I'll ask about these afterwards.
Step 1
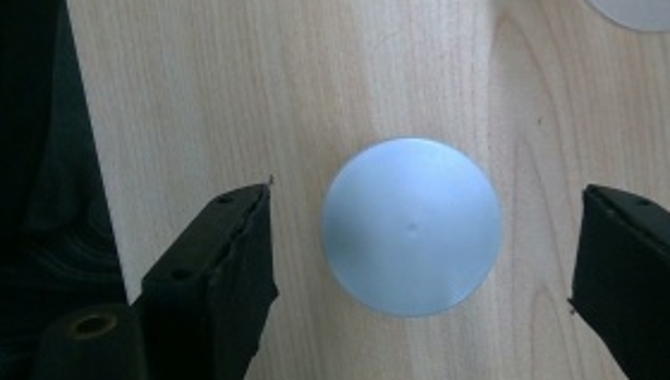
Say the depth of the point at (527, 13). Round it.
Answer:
Depth: 0.16 metres.
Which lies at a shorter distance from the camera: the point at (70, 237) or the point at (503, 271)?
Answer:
Closer: the point at (503, 271)
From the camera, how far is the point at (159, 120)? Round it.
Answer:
Around 0.17 metres.
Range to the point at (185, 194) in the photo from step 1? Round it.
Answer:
Roughly 0.17 metres.
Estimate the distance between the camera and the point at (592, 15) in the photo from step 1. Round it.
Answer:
0.16 metres, roughly.
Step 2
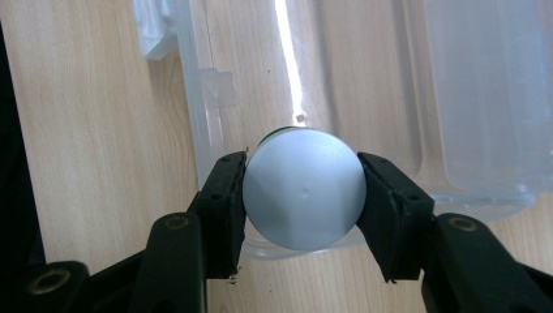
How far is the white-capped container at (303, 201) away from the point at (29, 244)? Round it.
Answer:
About 0.36 metres, straight-line.
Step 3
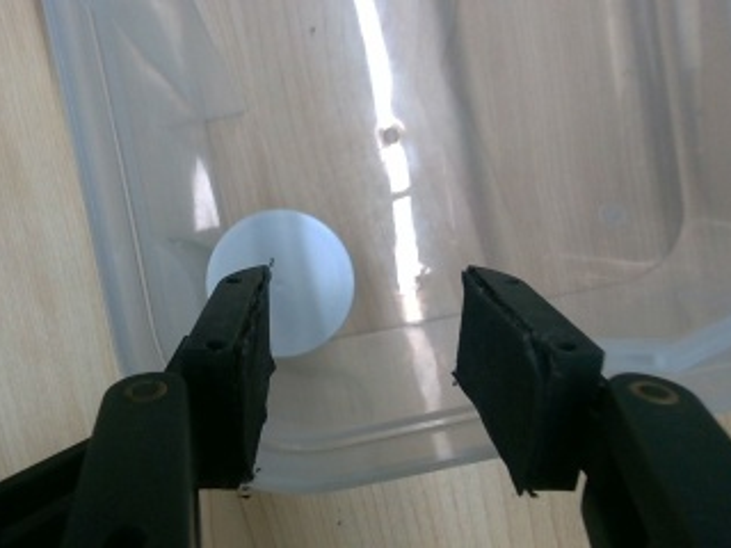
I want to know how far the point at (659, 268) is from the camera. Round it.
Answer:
The depth is 0.21 metres.
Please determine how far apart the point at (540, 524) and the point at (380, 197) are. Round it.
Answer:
It's about 0.15 metres.
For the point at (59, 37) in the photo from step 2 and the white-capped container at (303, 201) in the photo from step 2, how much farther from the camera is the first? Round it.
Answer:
The point at (59, 37) in the photo from step 2 is farther by 0.14 metres.
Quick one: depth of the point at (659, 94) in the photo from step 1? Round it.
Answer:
It's roughly 0.16 metres from the lens.
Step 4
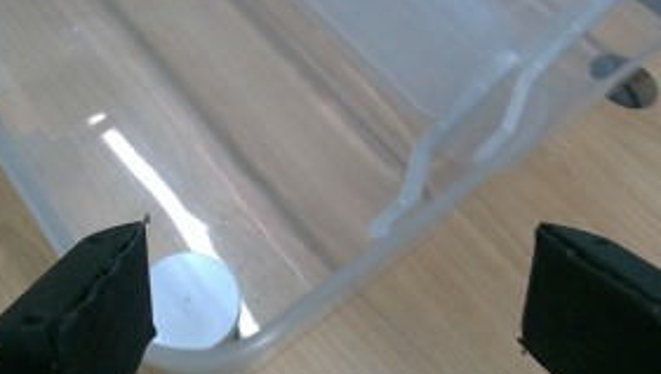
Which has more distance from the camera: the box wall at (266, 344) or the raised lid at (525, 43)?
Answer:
The raised lid.
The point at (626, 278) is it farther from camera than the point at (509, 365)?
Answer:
No
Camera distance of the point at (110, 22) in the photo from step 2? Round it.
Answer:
About 0.23 metres.
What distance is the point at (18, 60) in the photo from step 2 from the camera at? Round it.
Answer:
Approximately 0.23 metres.
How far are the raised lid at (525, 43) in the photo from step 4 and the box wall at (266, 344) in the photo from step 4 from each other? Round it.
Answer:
About 0.28 metres.
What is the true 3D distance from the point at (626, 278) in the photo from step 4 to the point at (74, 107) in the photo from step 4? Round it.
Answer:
Straight line: 0.29 metres.
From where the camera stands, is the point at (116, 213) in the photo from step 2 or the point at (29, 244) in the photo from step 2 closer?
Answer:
The point at (116, 213) in the photo from step 2 is closer to the camera.
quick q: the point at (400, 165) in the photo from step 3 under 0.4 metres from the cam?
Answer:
Yes
